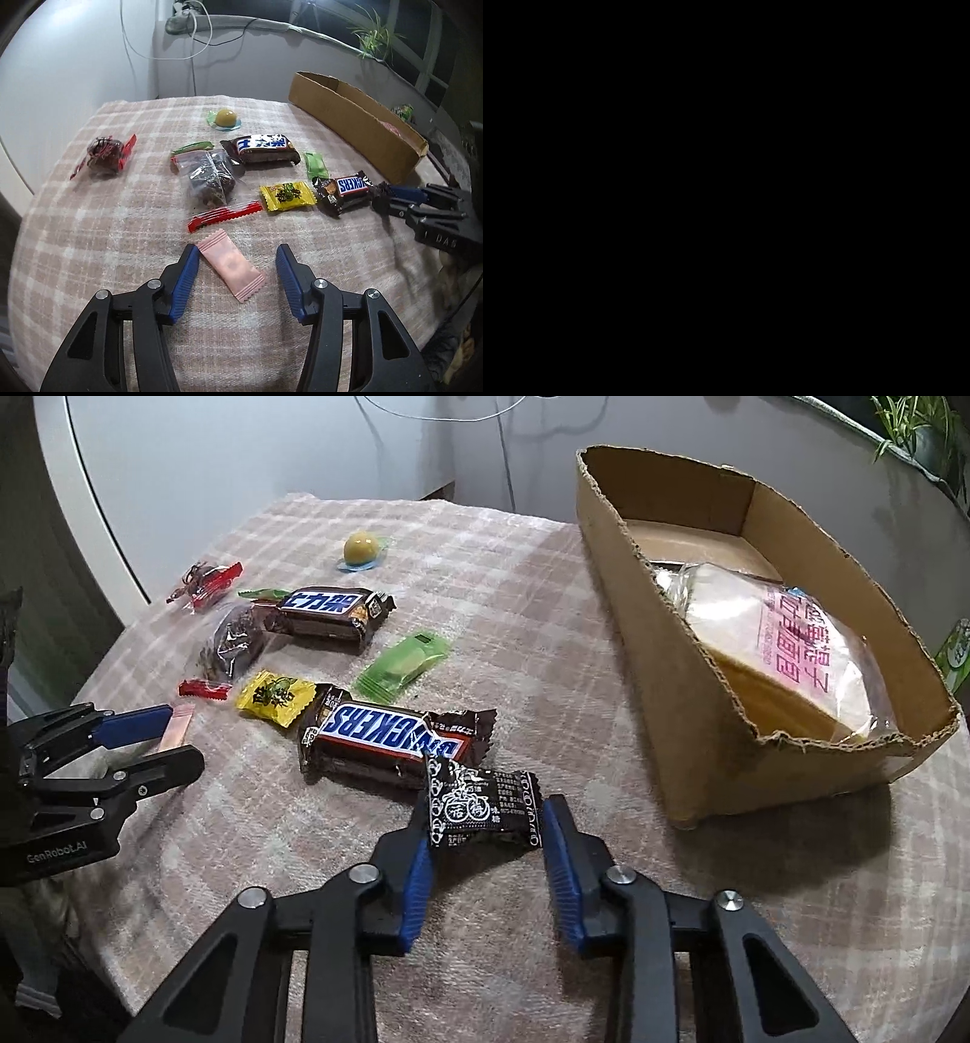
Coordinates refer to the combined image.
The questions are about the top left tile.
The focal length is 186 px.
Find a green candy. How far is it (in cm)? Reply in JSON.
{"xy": [315, 165], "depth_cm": 18.2}
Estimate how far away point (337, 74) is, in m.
0.537
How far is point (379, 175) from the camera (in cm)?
20.1
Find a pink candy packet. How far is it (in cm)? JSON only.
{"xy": [230, 268], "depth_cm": 10.8}
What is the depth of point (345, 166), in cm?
19.9
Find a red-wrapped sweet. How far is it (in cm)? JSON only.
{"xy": [103, 154], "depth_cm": 13.8}
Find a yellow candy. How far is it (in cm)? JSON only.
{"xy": [287, 195], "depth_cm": 14.7}
